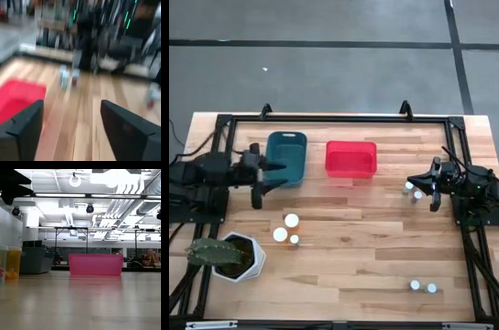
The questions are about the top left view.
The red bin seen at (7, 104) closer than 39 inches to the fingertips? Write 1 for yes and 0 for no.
1

